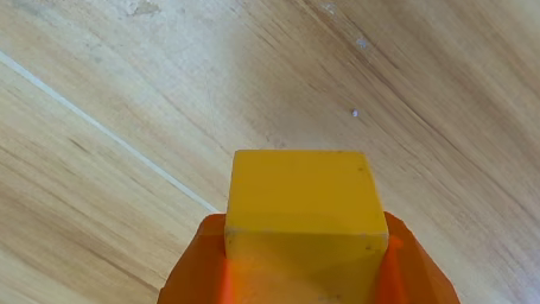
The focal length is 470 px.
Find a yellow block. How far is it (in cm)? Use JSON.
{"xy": [305, 228], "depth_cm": 12.0}
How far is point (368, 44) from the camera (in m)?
0.186
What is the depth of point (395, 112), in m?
0.202
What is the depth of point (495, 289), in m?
0.257
